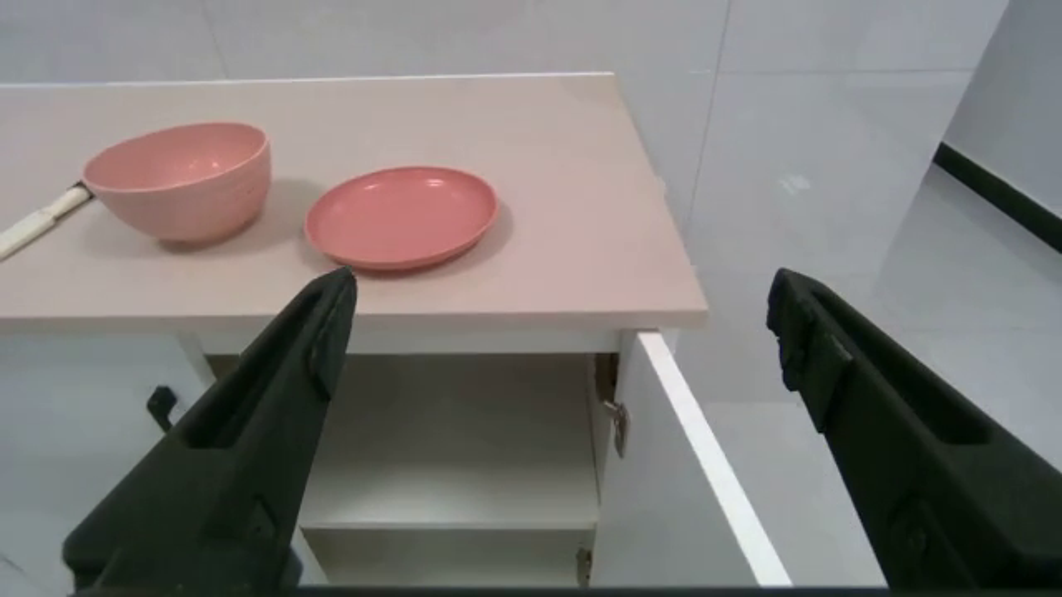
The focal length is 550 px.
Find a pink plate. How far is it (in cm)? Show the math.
Pixel: (404, 216)
Edges: (306, 218), (493, 218)
Size in the image = 493 - 306 = 187 px
True size ≈ 16.5 cm
Distance from the camera = focal length · true size / size in the image = 550 · 16.5 / 187 = 48.5 cm
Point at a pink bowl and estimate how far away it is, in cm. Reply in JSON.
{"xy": [175, 206], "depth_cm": 41.9}
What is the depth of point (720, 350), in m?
1.287
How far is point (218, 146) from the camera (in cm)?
52.1
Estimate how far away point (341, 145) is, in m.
0.640
